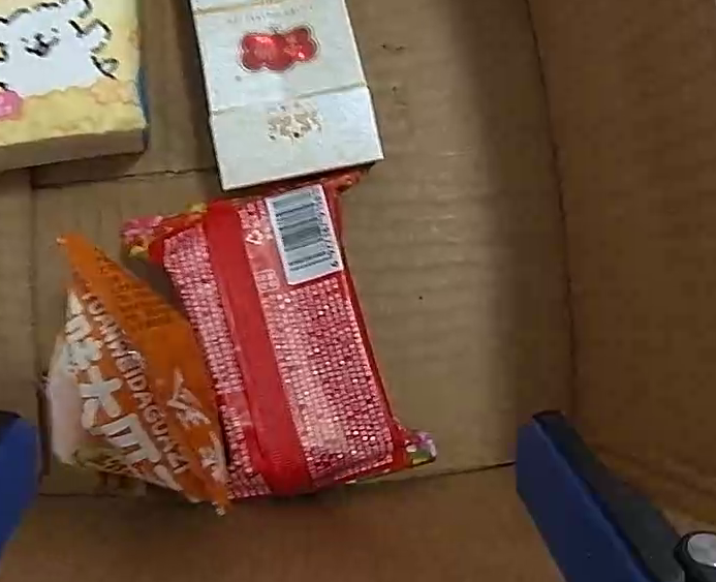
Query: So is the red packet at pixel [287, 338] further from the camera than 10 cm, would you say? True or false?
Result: true
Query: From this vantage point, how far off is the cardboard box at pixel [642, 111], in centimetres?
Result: approx. 17.0 cm
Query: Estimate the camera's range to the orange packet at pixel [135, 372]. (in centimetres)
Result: approx. 15.4 cm
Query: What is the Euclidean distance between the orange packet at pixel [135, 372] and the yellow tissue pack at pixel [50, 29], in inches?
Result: approx. 4.4 in
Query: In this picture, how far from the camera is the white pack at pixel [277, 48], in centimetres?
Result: approx. 20.5 cm
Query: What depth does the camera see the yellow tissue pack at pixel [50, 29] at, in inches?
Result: approx. 6.7 in
